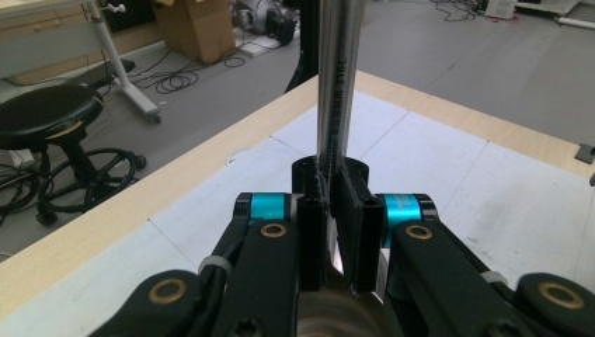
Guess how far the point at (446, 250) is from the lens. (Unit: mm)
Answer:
Approximately 63 millimeters
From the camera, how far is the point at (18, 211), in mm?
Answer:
Approximately 1181 millimeters
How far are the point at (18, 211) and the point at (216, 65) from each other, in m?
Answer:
Approximately 1.336 meters
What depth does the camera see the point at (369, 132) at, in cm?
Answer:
Approximately 46.0 centimeters
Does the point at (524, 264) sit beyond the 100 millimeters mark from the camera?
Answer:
Yes
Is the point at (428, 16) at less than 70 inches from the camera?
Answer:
No
